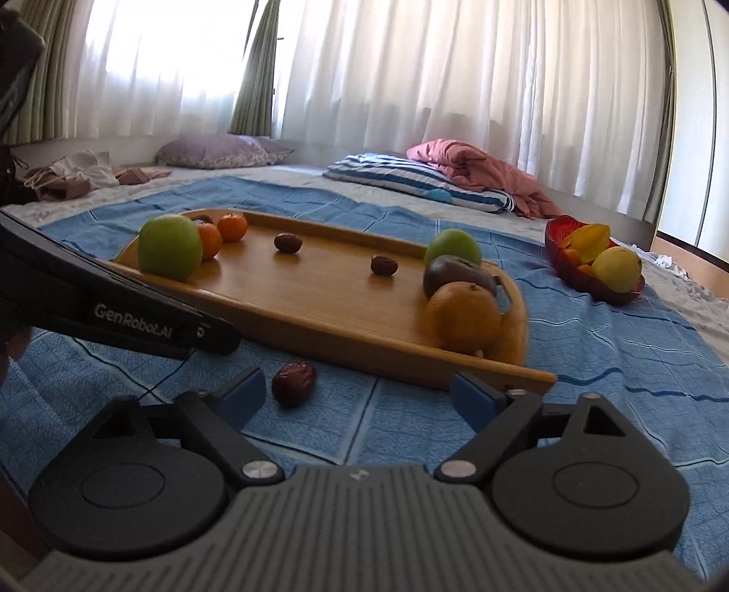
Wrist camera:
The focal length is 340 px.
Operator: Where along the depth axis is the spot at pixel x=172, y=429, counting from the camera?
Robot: about 7.5cm
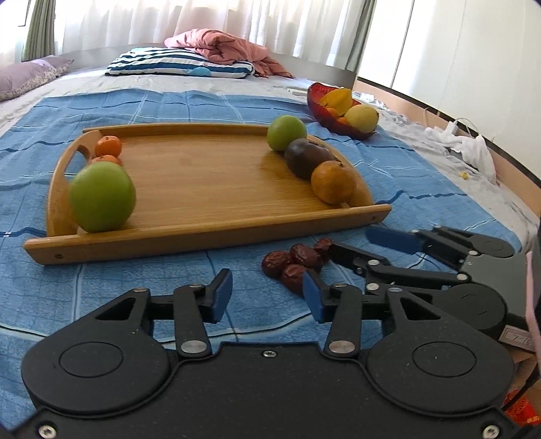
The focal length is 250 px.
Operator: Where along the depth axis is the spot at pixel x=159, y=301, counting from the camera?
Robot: about 8.7cm
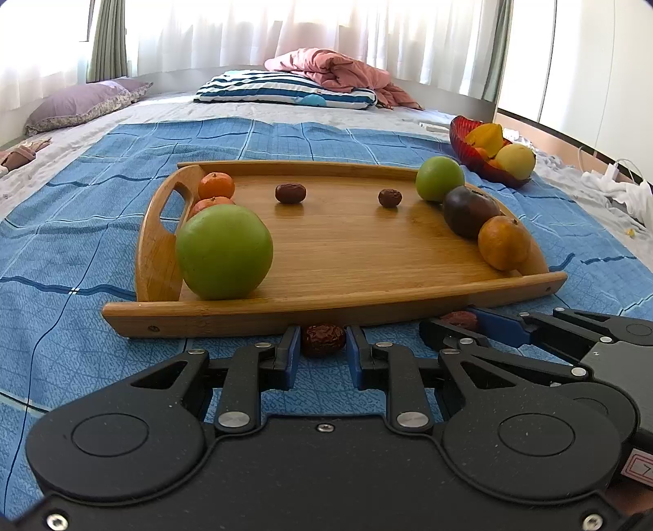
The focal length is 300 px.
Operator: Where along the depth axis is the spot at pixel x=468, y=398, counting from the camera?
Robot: about 6.4cm
